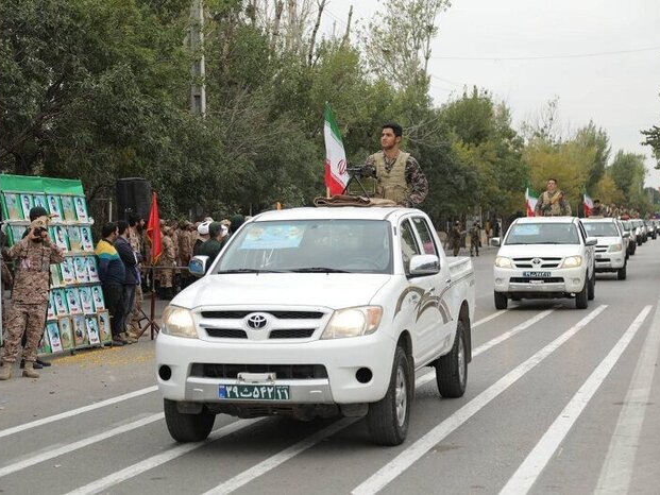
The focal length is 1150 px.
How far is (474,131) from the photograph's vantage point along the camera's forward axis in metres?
73.8

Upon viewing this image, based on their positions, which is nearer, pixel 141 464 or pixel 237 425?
pixel 141 464

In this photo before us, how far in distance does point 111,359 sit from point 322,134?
29.6 metres

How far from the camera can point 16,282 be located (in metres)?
12.9

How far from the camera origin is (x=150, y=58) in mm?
22951

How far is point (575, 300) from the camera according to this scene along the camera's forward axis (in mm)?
21408

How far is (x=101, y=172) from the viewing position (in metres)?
24.3

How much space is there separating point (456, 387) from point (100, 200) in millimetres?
22956

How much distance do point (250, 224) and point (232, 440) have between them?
1.86m

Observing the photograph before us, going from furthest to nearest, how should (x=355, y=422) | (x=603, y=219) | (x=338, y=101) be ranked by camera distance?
(x=338, y=101) → (x=603, y=219) → (x=355, y=422)

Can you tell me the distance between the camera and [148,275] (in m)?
26.9

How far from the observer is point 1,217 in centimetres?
1438

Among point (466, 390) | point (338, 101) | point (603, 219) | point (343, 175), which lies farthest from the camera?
point (338, 101)

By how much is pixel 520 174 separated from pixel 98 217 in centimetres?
4872

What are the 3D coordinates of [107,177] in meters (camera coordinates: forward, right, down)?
(24.90, -4.82, -1.51)

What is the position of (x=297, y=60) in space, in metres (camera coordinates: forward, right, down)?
(39.97, -1.15, -6.53)

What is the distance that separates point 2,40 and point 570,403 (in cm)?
1379

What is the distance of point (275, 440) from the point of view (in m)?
8.58

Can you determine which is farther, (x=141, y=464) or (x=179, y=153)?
(x=179, y=153)

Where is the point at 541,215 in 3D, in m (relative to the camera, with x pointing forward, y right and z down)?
(27.35, 5.04, -0.77)

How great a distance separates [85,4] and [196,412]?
576 inches

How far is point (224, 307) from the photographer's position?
785cm

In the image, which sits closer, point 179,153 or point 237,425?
point 237,425
